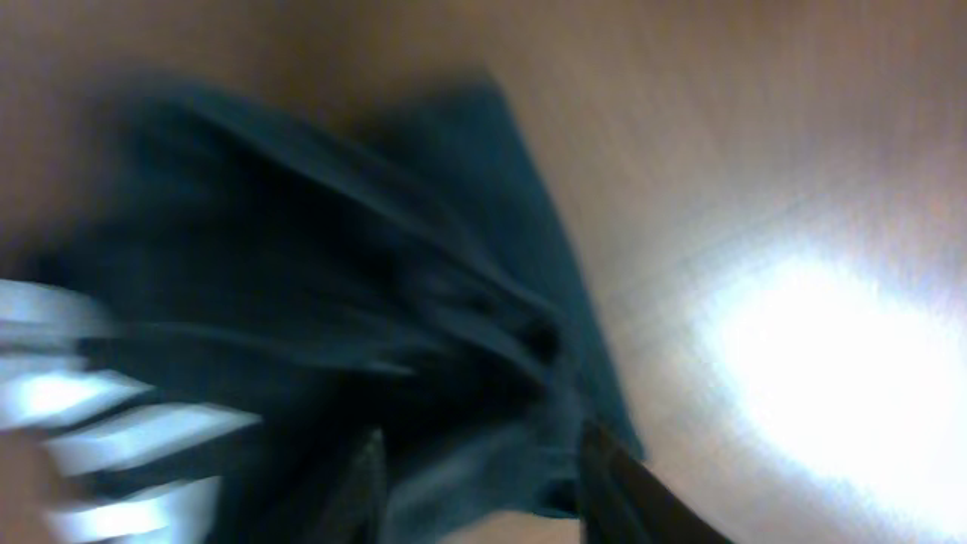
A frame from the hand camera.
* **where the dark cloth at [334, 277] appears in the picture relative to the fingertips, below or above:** above
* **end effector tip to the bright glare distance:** 9.4in
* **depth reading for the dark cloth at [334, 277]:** 8.8in
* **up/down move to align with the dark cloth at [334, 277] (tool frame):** down: 1.1in
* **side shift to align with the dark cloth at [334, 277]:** left: 2.7in
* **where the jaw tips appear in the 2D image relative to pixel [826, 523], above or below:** above
